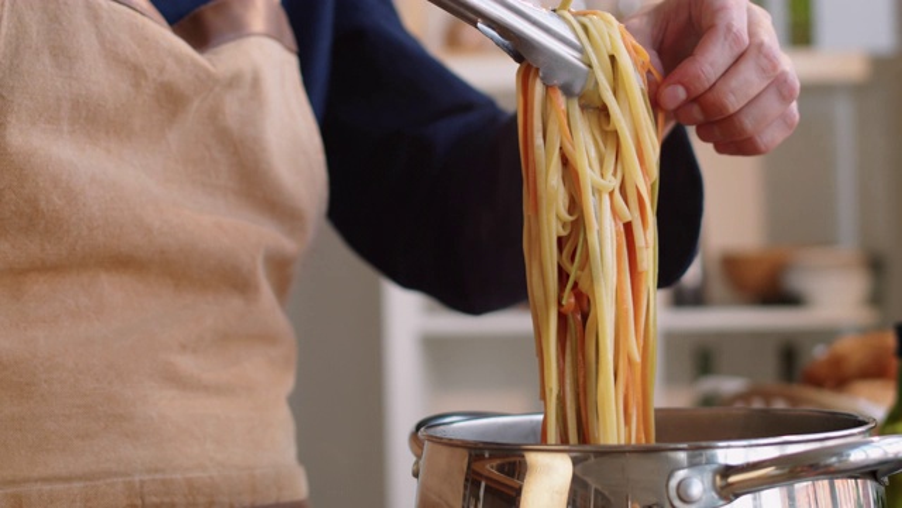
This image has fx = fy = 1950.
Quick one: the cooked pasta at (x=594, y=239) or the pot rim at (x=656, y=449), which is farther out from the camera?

The cooked pasta.

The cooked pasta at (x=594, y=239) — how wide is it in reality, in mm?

Approx. 72 millimeters.

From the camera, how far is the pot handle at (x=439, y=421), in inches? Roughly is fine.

Approx. 40 inches.

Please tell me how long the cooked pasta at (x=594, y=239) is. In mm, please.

Approx. 241 millimeters.

